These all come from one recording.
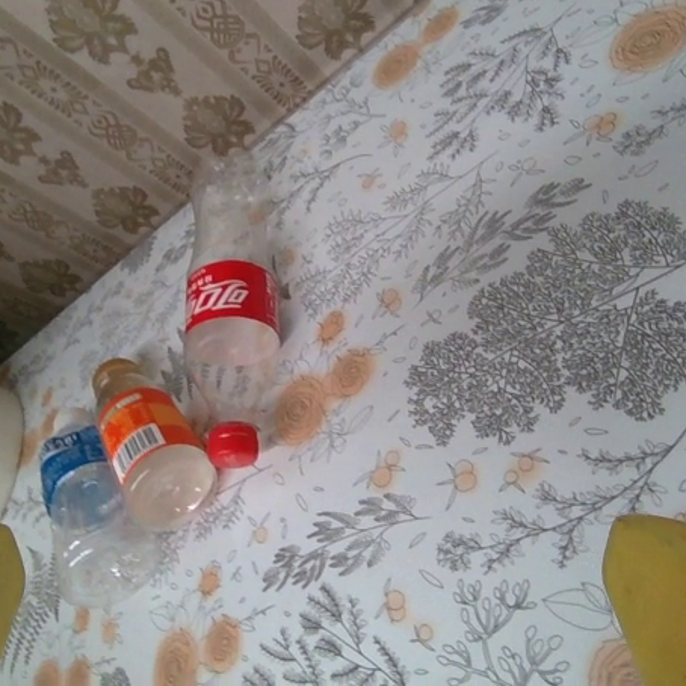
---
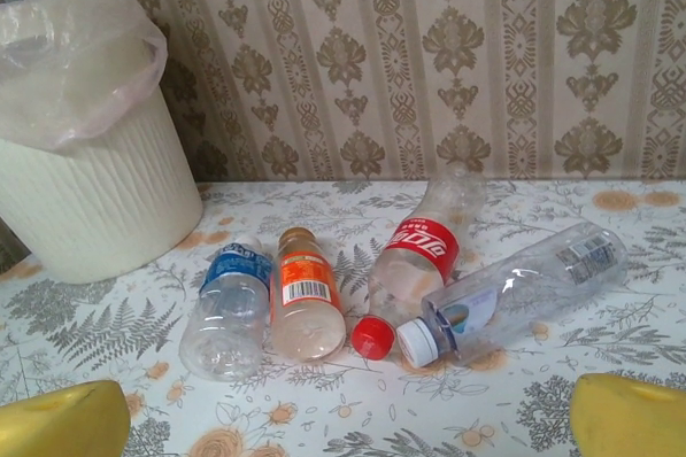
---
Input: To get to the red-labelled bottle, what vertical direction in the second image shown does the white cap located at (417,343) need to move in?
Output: up
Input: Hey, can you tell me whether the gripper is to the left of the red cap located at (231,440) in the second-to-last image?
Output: No.
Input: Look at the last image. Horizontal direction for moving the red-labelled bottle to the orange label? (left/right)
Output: left
